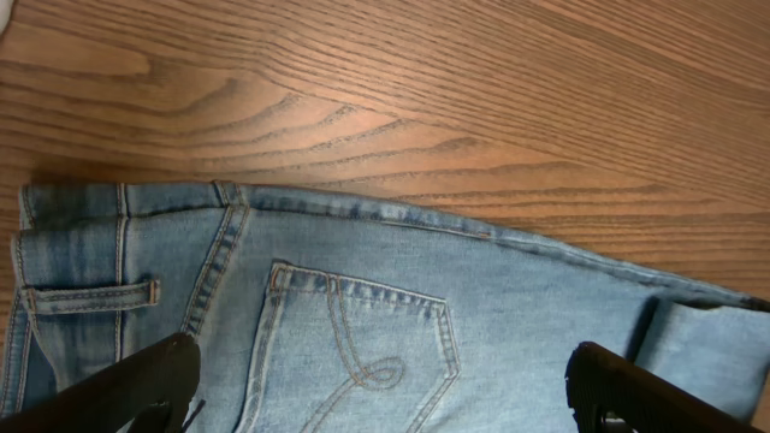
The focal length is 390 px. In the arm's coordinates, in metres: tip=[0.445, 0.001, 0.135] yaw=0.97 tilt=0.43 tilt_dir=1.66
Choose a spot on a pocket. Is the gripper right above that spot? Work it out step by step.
Pocket: pixel (356, 365)
Spot straight below the gripper: (301, 231)
Offset right in the picture ≈ 0.032 m
Offset up in the picture ≈ -0.089 m
Picture right, in the arm's axes = (cos(yaw), sin(yaw)) = (cos(0.97), sin(0.97)) = (0.565, 0.825)
Picture up, in the arm's axes = (-sin(yaw), cos(yaw)) = (-0.825, 0.565)
Move = offset right · picture right + offset up · picture up = 0.032 · (0.565, 0.825) + (-0.089) · (-0.825, 0.565) = (0.092, -0.024) m
Goal = tip + move = (0.445, 0.001) + (0.092, -0.024) = (0.537, -0.023) m
Length of the move = √(0.092² + (-0.024)²) = 0.095 m
Lined up (within 0.02 m)? 0.095 ≥ 0.02, so no
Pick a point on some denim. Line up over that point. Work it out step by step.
Denim: pixel (383, 316)
Spot straight below the gripper: (301, 231)
Offset right in the picture ≈ 0.050 m
Offset up in the picture ≈ -0.059 m
Picture right, in the arm's axes = (cos(yaw), sin(yaw)) = (cos(0.97), sin(0.97)) = (0.565, 0.825)
Picture up, in the arm's axes = (-sin(yaw), cos(yaw)) = (-0.825, 0.565)
Move = offset right · picture right + offset up · picture up = 0.050 · (0.565, 0.825) + (-0.059) · (-0.825, 0.565) = (0.077, 0.008) m
Goal = tip + move = (0.445, 0.001) + (0.077, 0.008) = (0.522, 0.009) m
Length of the move = √(0.077² + 0.008²) = 0.077 m
Lined up before moving (within 0.02 m)? 0.077 ≥ 0.02, so no
